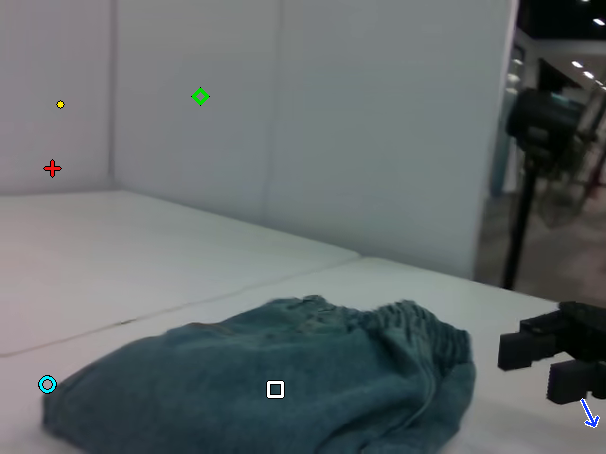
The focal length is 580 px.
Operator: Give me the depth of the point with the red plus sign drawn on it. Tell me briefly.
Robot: Roughly 44.7 in.
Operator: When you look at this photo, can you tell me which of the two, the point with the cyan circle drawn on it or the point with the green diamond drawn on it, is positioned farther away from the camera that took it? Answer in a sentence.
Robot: The point with the green diamond drawn on it.
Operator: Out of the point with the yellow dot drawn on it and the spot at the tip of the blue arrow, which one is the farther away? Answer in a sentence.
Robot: That would be the point with the yellow dot drawn on it.
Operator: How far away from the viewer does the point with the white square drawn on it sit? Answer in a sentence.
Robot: That's 14.0 in.
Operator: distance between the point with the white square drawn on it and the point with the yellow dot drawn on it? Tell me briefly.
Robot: Roughly 37.2 in in a straight line.
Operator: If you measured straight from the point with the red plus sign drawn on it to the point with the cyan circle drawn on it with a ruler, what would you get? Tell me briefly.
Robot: Somewhere around 32.2 in.
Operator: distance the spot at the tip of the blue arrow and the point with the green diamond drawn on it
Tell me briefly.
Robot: Somewhere around 34.6 in.
